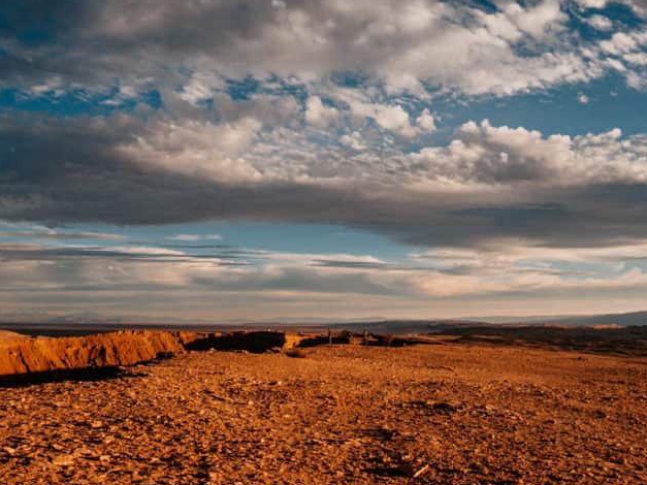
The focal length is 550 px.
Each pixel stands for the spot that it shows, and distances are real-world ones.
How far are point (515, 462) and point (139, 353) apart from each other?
1958cm

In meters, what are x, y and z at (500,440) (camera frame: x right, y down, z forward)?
(3.31, 3.69, 9.92)

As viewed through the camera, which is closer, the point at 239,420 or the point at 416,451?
the point at 416,451

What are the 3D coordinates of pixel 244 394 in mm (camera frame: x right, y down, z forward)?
(-1883, 3708, 13359)

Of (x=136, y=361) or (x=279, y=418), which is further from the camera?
(x=136, y=361)

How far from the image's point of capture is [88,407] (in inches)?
443

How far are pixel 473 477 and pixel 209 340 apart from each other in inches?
956

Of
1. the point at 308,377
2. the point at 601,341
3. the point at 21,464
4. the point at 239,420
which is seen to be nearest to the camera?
the point at 21,464

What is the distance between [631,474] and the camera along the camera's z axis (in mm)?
8084

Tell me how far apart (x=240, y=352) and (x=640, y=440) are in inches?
652

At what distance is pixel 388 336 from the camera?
41.2 metres

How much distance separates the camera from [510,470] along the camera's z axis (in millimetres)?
8228

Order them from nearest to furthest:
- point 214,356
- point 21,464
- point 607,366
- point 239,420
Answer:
point 21,464
point 239,420
point 214,356
point 607,366

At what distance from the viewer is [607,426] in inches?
442

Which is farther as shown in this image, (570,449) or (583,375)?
(583,375)

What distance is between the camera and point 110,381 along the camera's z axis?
46.4 feet

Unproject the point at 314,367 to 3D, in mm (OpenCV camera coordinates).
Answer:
(-285, 4483, 19406)

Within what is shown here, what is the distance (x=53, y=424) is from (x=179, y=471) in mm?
3290

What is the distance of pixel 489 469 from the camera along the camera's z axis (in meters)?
8.30

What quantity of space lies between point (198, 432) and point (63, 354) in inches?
608

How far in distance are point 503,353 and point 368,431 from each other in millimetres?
25826

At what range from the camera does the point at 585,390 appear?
1641 cm

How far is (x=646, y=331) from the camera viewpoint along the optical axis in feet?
242
